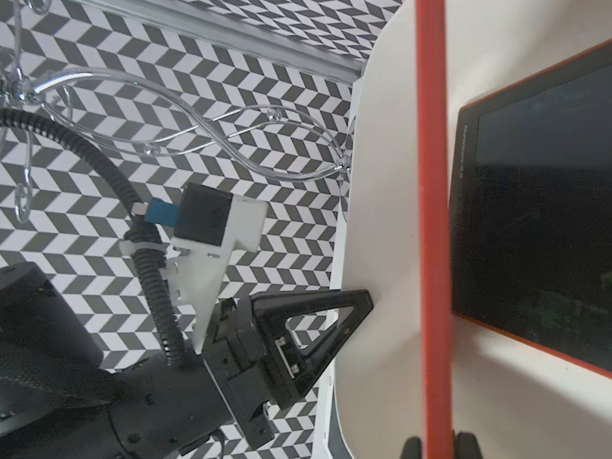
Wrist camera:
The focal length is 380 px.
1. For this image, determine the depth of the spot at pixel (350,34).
about 0.546 m
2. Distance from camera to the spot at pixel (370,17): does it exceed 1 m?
no
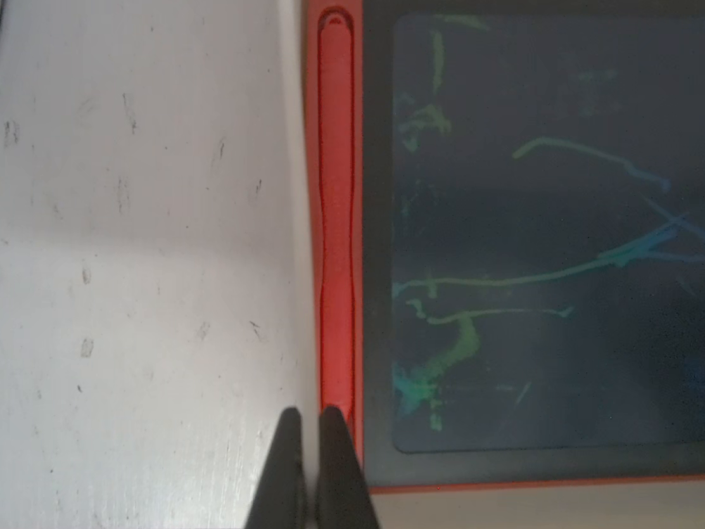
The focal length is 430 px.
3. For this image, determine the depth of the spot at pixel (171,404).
about 0.140 m
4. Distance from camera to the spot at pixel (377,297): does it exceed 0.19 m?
no
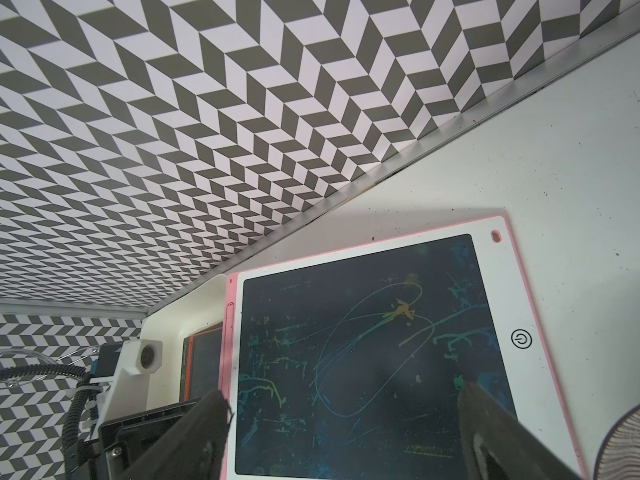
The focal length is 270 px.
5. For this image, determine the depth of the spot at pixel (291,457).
about 0.229 m
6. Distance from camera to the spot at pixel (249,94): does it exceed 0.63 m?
no
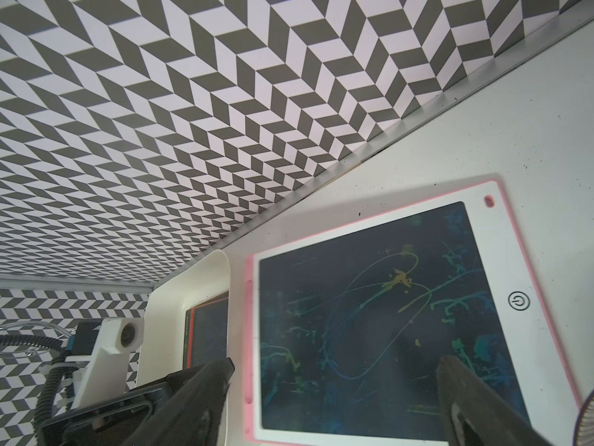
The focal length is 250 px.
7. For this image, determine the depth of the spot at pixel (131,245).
about 0.581 m
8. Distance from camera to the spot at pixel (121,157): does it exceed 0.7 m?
no
